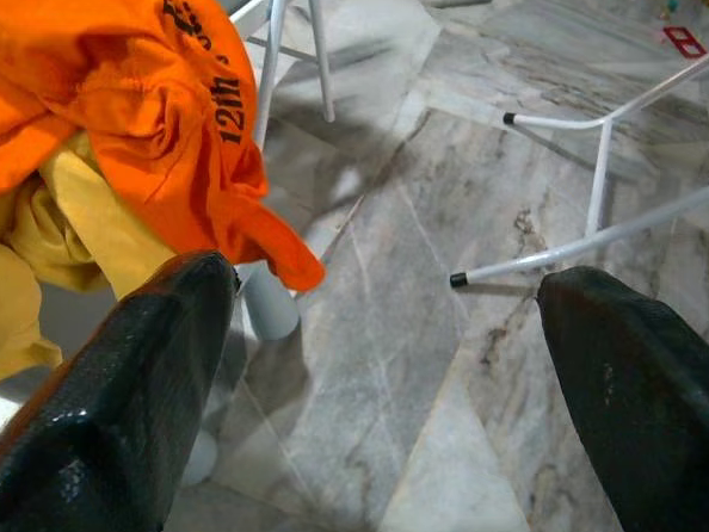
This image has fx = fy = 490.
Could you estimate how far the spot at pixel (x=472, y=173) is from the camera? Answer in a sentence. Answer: By my estimate, the spot at pixel (x=472, y=173) is 1076 mm from the camera.
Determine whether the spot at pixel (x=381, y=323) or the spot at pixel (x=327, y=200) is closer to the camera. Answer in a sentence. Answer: Comparing the spot at pixel (x=381, y=323) and the spot at pixel (x=327, y=200), the smaller distance from the camera belongs to the spot at pixel (x=381, y=323).
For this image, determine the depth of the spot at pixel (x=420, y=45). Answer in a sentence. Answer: The photo places the spot at pixel (x=420, y=45) at a depth of 1312 mm.
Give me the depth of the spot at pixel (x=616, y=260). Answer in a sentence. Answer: In this image, the depth of the spot at pixel (x=616, y=260) is roughly 970 mm.
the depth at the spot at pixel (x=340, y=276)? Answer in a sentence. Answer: Along the camera's viewing axis, the spot at pixel (x=340, y=276) is 926 mm out.
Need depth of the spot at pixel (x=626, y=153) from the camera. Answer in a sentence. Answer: Along the camera's viewing axis, the spot at pixel (x=626, y=153) is 1136 mm out.
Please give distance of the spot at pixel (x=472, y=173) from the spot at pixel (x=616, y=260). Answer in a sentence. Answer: The spot at pixel (x=616, y=260) lies at a distance from the spot at pixel (x=472, y=173) of about 348 mm.
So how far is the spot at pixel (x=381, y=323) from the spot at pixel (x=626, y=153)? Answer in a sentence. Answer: The actual distance between the spot at pixel (x=381, y=323) and the spot at pixel (x=626, y=153) is close to 751 mm.
